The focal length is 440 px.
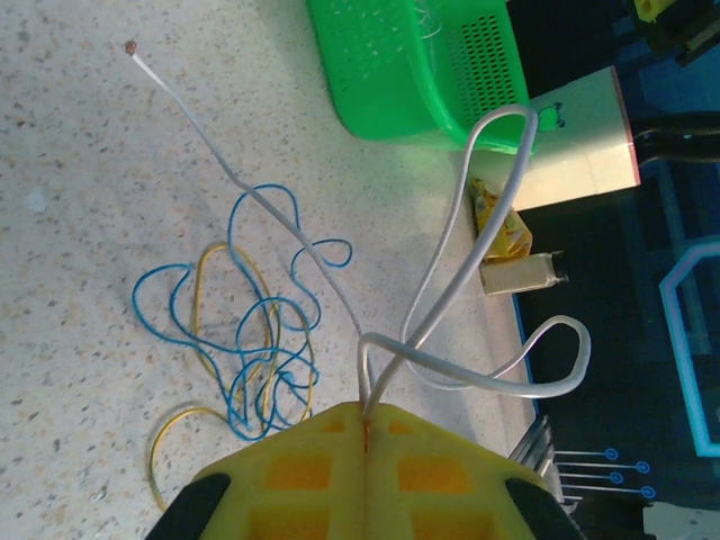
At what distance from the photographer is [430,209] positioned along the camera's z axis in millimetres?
495

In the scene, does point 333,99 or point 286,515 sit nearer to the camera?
point 286,515

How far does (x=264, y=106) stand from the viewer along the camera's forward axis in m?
0.296

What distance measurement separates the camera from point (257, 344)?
9.90 inches

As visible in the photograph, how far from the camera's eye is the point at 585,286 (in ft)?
2.287

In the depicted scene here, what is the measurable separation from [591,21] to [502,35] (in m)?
0.220

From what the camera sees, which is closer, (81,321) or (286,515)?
(286,515)

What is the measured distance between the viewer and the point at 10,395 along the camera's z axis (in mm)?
155

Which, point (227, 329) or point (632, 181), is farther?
point (632, 181)

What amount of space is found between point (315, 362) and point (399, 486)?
9.14 inches

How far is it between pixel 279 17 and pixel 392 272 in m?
0.223

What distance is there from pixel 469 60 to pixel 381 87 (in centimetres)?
34.5

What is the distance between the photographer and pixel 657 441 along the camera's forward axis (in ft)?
2.125

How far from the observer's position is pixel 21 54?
0.178m

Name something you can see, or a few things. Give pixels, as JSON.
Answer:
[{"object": "small yellow packet", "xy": [502, 225]}, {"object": "white cable", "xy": [461, 281]}]

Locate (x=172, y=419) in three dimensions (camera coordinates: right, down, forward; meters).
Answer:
(-0.086, 0.069, 0.201)

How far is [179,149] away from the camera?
0.765 ft

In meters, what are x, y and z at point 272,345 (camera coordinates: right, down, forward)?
(-0.048, 0.042, 0.243)
